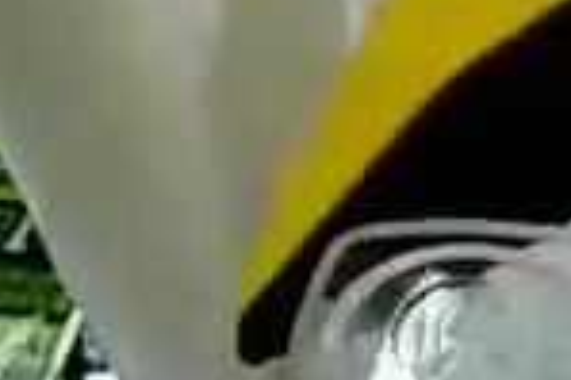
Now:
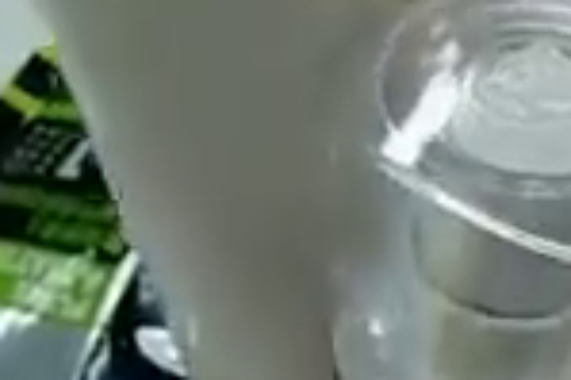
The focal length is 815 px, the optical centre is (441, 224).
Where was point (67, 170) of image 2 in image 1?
[14, 245]
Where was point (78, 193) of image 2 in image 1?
[26, 263]
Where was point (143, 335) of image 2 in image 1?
out of view
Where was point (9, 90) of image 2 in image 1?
out of view
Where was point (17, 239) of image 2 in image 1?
out of view
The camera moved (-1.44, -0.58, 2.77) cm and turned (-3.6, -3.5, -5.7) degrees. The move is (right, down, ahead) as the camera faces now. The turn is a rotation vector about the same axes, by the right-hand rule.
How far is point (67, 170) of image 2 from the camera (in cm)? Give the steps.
In image 1: (14, 245)
Lens distortion: too large to triangulate
Depth by eye ≈ 20.6 cm
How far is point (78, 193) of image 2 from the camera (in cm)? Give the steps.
In image 1: (26, 263)
Lens distortion: too large to triangulate
Depth by eye ≈ 20.1 cm
